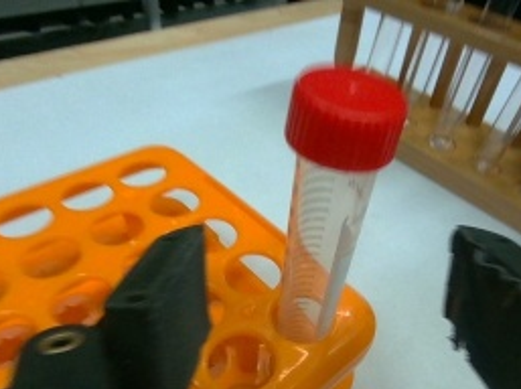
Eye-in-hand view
Question: Which is closer to where the photo was taken from, the red cap or the orange rack? Answer in a sentence.
Answer: In this photo, of the red cap and the orange rack, the one closer to the camera is the red cap.

Question: If you stretched a string from the orange rack seen at [11, 268] straight to the red cap seen at [349, 106], how long would it be? Roughly is fine. Answer in a sentence.
Answer: The vector from the orange rack seen at [11, 268] to the red cap seen at [349, 106] has a length of 12 cm.

Question: How wide does the hand have to open to take the red cap? Roughly is fine. Answer in a sentence.
Answer: A grasp on the red cap requires a jaw opening of about 2 cm.

